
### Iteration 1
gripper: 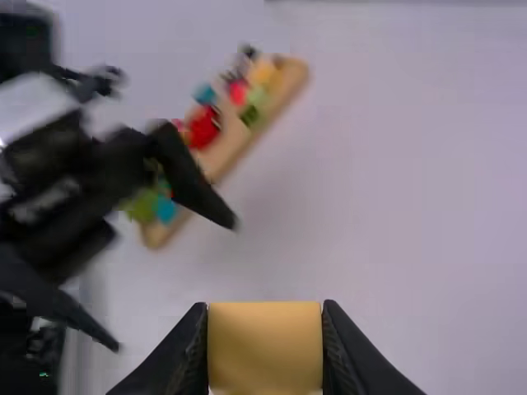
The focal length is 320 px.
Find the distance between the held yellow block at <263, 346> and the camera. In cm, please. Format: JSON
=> {"estimate_cm": 8.4}
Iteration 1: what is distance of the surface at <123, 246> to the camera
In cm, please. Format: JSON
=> {"estimate_cm": 60.1}

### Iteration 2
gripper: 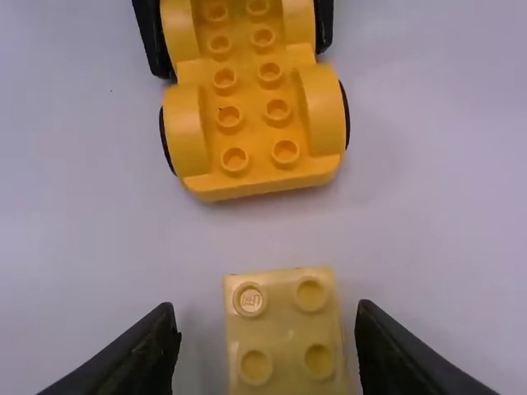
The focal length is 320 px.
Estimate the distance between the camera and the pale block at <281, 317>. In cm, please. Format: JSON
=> {"estimate_cm": 9.0}
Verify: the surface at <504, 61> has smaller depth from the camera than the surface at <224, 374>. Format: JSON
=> {"estimate": false}
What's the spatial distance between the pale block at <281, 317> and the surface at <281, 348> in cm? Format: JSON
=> {"estimate_cm": 0.8}
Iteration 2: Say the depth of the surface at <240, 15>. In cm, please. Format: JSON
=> {"estimate_cm": 12.5}
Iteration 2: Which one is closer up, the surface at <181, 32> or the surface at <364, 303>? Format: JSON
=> {"estimate": "surface at <364, 303>"}

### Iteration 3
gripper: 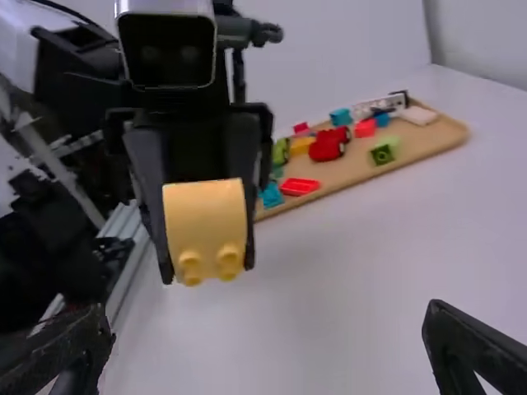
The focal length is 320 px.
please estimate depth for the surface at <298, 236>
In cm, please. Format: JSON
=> {"estimate_cm": 43.7}
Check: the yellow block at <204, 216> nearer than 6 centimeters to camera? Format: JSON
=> {"estimate": false}
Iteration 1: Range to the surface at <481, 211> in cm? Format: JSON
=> {"estimate_cm": 23.0}
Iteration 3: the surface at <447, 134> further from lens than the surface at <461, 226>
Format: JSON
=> {"estimate": true}

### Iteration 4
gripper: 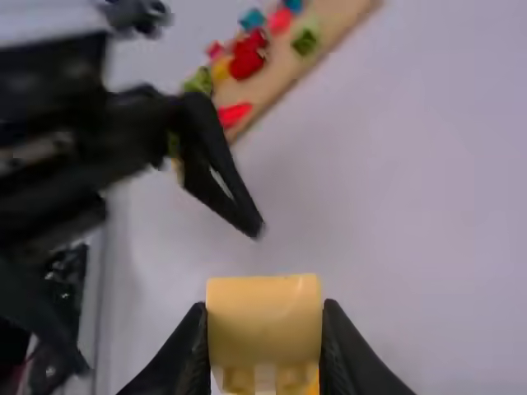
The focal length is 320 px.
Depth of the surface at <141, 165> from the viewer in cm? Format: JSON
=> {"estimate_cm": 19.0}
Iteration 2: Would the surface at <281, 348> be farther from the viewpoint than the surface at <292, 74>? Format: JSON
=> {"estimate": false}
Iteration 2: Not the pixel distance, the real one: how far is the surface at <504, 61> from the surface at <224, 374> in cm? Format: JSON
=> {"estimate_cm": 17.0}
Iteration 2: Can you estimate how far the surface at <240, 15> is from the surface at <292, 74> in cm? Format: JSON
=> {"estimate_cm": 3.5}
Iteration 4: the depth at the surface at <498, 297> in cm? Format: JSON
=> {"estimate_cm": 18.0}
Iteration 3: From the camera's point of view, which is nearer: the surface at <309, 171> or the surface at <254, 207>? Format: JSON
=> {"estimate": "surface at <254, 207>"}
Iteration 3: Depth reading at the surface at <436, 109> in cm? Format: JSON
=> {"estimate_cm": 54.7}
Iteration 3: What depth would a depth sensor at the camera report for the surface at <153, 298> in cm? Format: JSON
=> {"estimate_cm": 45.1}
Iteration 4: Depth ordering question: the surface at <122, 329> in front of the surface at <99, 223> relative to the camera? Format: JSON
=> {"estimate": false}
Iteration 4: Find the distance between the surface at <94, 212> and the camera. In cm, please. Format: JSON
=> {"estimate_cm": 17.6}
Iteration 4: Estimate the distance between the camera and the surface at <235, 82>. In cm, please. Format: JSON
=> {"estimate_cm": 52.3}
